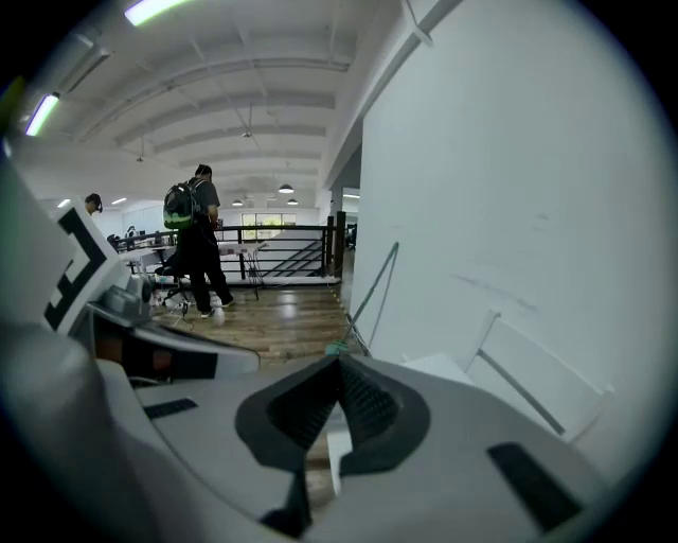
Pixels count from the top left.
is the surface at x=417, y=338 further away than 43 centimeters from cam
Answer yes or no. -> Yes
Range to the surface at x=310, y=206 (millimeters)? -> 5154 millimeters
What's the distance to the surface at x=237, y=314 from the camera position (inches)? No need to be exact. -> 63 inches
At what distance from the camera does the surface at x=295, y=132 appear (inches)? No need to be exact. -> 121 inches
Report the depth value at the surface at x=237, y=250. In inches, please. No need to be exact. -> 66 inches
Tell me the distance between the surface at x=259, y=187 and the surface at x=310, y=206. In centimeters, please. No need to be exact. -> 200 centimeters
